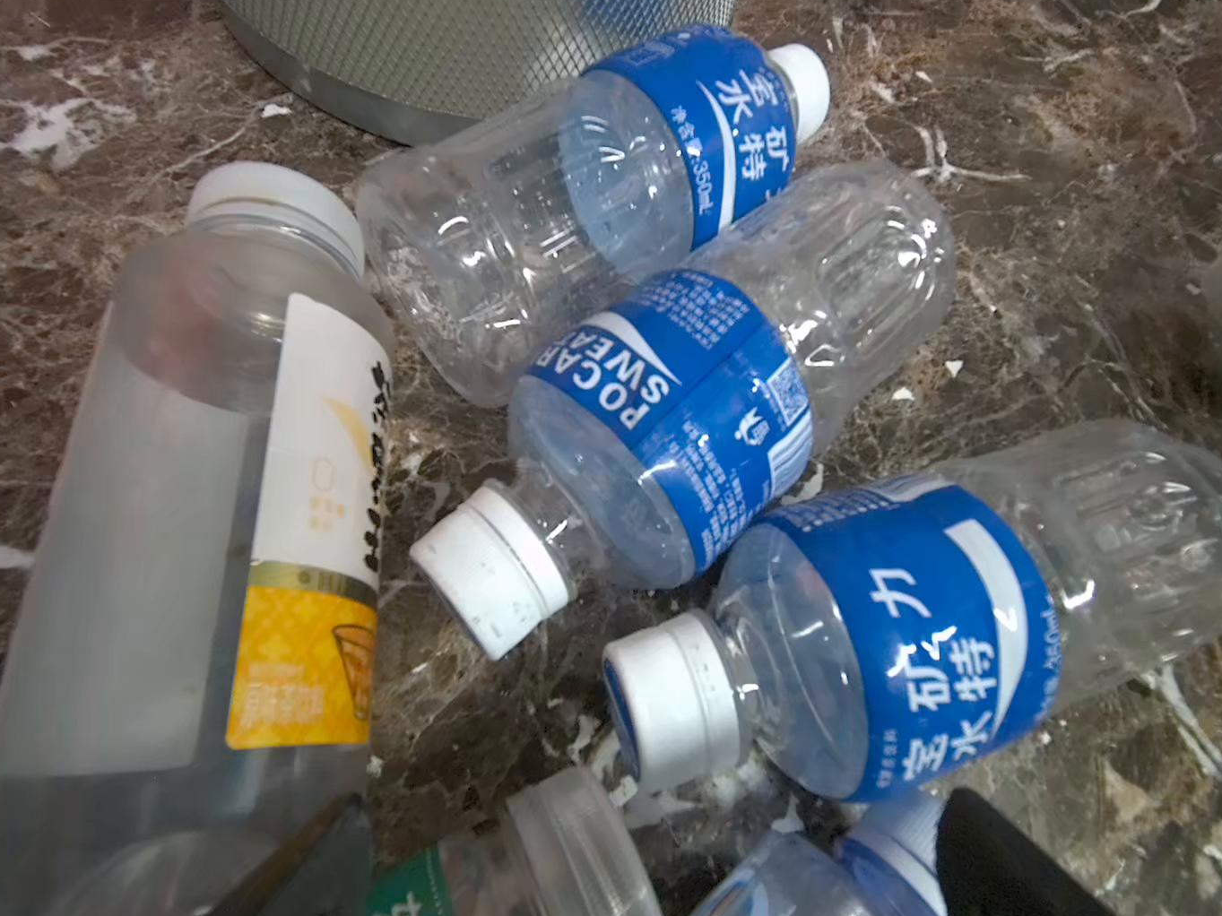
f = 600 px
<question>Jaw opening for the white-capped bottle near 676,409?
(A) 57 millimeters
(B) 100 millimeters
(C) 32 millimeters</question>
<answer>A</answer>
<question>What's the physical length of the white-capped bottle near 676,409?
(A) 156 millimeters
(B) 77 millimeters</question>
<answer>A</answer>
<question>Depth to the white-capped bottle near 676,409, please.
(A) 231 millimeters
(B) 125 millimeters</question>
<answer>B</answer>
